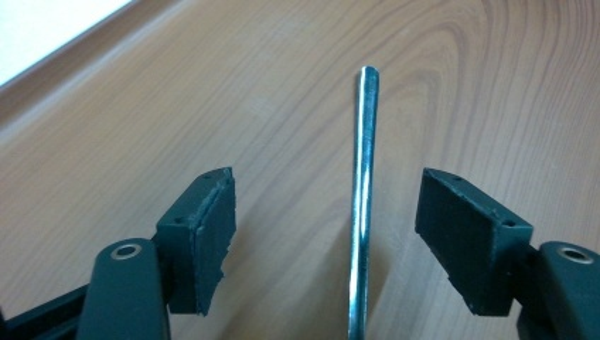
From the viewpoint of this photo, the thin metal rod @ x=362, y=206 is 5.0 inches away.
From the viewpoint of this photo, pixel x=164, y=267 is 2.6 inches away.
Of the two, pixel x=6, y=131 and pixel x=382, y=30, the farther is pixel x=382, y=30.
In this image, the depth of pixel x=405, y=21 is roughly 7.3 inches.
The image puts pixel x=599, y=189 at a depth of 5.6 inches.
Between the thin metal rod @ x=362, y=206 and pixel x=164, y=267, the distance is 3.2 inches.
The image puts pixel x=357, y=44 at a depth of 6.7 inches.
